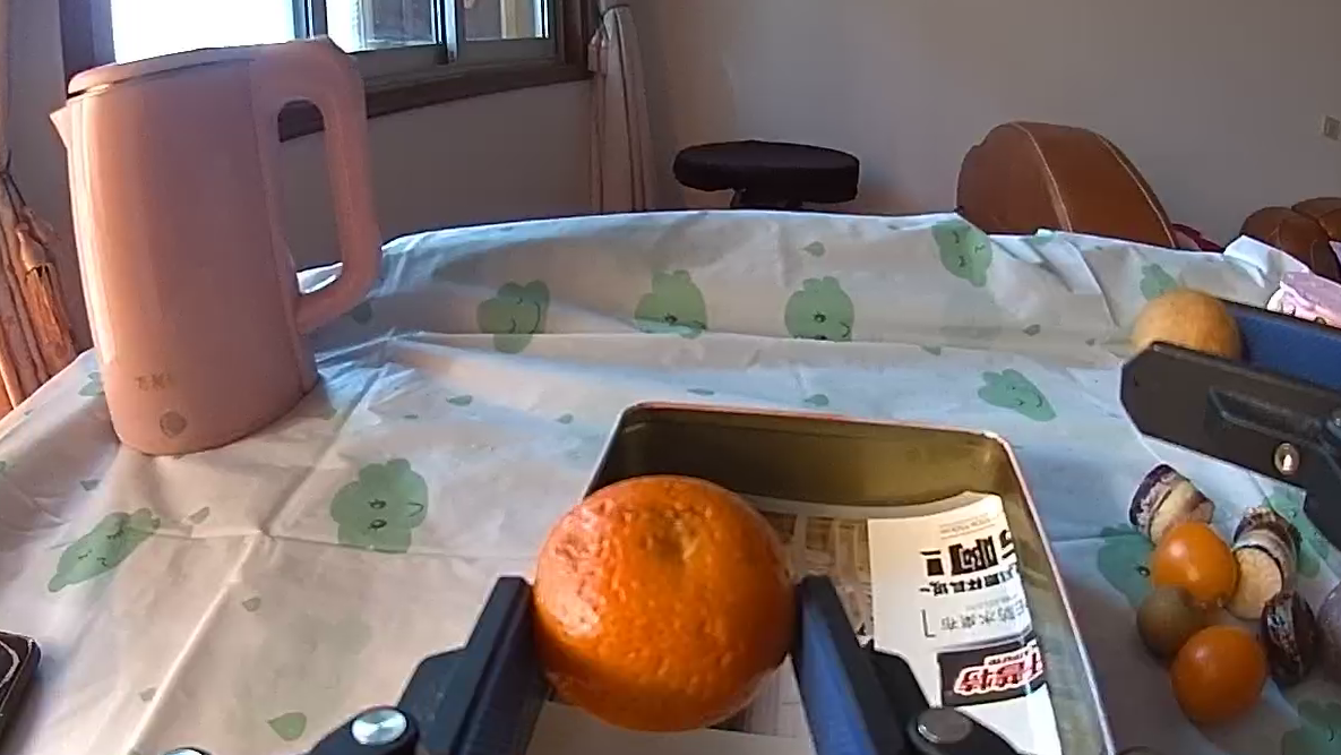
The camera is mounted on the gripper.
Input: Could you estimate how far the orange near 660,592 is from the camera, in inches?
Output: approx. 4.0 in
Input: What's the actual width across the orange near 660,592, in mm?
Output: approx. 41 mm
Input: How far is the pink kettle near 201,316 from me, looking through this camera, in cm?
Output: approx. 30.1 cm
